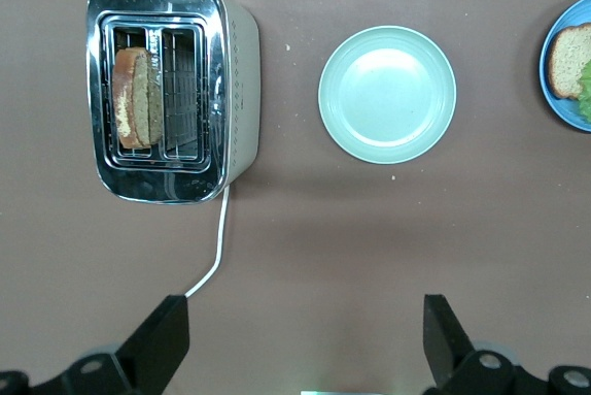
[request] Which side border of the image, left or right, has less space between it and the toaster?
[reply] left
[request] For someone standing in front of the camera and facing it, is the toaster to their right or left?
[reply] right
